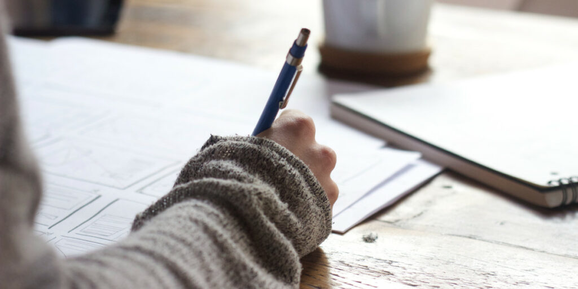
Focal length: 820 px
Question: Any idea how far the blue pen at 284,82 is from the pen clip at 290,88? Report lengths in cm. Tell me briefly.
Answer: Looks like 0.9 centimeters.

